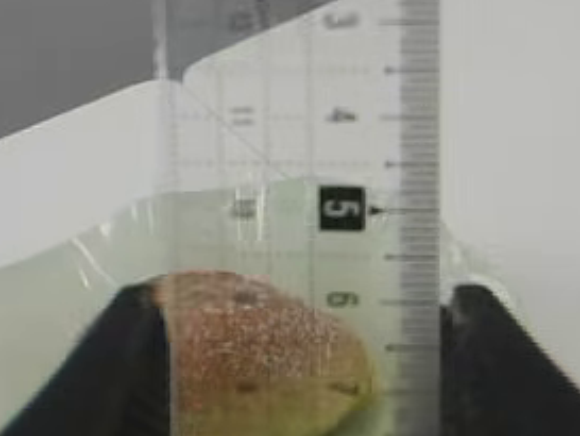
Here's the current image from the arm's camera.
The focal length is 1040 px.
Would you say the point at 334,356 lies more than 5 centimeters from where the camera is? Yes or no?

yes

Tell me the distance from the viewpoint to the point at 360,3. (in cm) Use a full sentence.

The distance between the lens and the point at 360,3 is 11.1 centimeters.

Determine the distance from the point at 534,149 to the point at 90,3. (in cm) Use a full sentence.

Taking depth into account, the point at 534,149 and the point at 90,3 are 69.3 centimeters apart.

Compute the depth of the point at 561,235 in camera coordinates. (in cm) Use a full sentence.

The point at 561,235 appears at a camera distance of 43.9 centimeters.

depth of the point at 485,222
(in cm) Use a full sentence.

Looking through the camera, the point at 485,222 is about 46.1 centimeters away.

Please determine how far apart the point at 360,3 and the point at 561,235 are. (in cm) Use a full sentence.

Between the point at 360,3 and the point at 561,235, the distance is 34.6 centimeters.

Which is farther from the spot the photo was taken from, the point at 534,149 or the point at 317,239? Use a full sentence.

Of the point at 534,149 and the point at 317,239, the more distant from the viewpoint is the point at 534,149.

